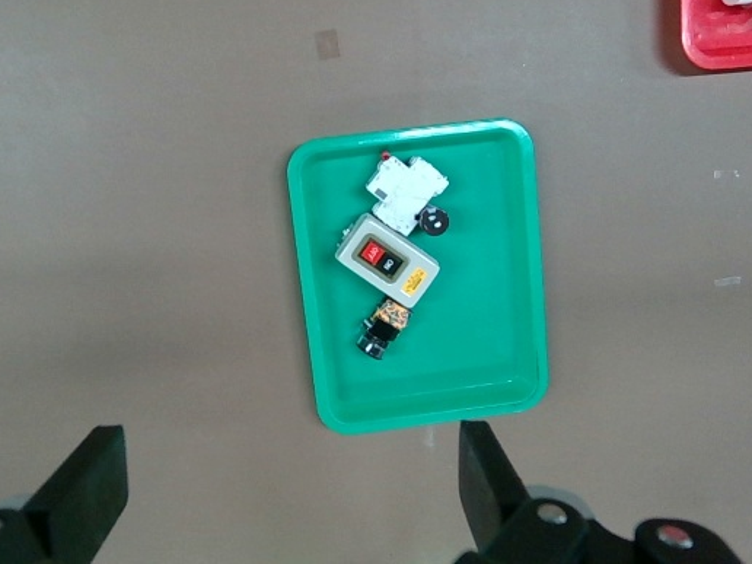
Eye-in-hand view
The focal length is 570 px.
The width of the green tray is 264 millimeters.
